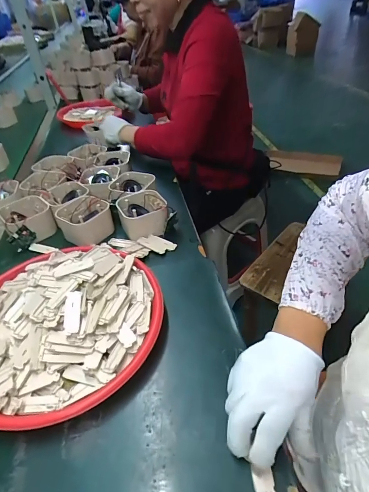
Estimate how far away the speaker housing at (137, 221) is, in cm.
62.5
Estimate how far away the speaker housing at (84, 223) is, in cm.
62.9
